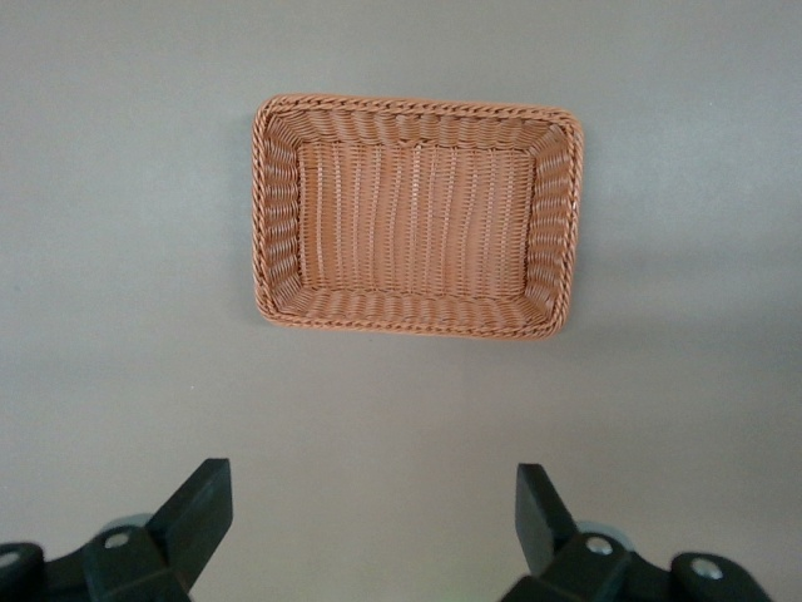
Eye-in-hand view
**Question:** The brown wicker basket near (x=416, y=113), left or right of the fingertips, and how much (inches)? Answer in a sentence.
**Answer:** The arm's lateral step to align the jaws with the brown wicker basket near (x=416, y=113) is 0.9 in right.

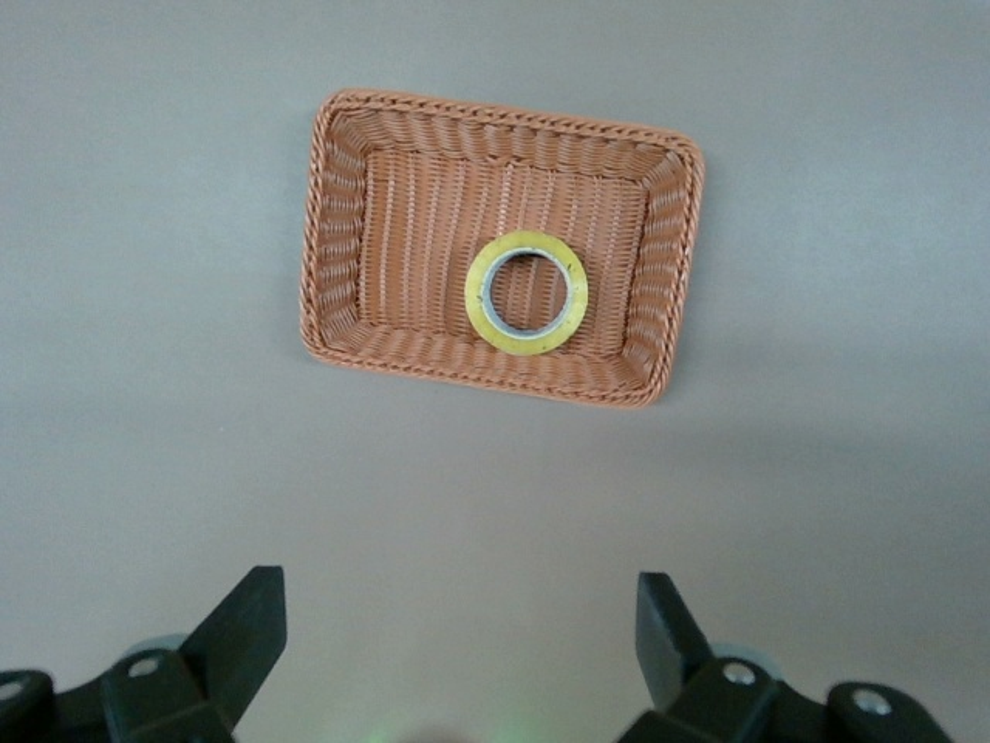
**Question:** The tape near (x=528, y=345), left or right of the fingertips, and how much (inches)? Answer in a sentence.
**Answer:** The arm's lateral step to align the jaws with the tape near (x=528, y=345) is 1.5 in right.

